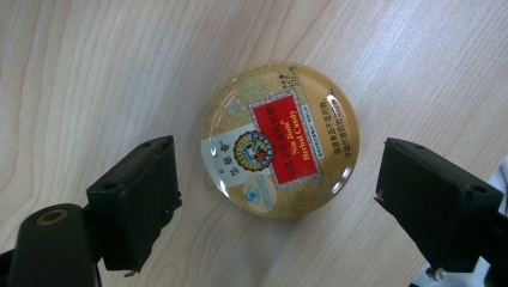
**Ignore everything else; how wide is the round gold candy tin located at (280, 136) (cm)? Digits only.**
6.9

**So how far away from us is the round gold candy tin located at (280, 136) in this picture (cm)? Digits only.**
11.5

